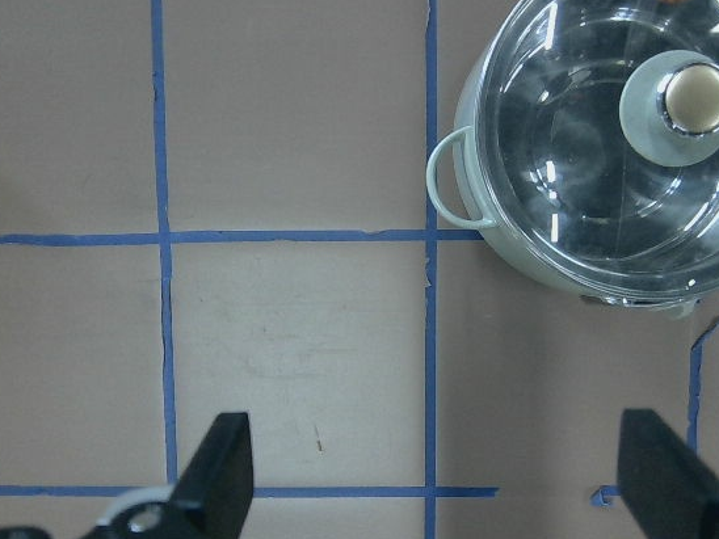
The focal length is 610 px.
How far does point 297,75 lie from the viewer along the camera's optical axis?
0.545 meters

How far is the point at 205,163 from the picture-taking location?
553mm

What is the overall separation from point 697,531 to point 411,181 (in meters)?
0.457

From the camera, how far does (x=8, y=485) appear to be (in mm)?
585

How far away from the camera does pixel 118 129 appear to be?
0.556 m

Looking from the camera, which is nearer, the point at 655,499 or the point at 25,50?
the point at 655,499

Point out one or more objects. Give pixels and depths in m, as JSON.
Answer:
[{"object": "brown table", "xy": [289, 97], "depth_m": 0.546}, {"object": "round knob", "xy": [694, 97], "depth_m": 0.336}, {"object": "green pot", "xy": [487, 222], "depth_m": 0.419}]

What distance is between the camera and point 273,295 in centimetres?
55.7

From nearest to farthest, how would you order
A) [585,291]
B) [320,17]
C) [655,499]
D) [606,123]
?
[655,499], [585,291], [606,123], [320,17]

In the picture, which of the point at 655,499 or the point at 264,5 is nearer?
the point at 655,499

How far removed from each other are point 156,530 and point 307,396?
47.3 centimetres

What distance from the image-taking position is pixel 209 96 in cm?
55.0

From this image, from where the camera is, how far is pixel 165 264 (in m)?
0.561

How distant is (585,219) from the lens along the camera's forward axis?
490 millimetres

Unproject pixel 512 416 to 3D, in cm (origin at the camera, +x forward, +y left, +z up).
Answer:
(55.2, -13.9, -13.4)

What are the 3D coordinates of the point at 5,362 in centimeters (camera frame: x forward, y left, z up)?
(57.7, 32.4, -8.6)

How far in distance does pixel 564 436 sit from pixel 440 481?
4.79 inches

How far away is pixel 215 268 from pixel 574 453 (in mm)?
367
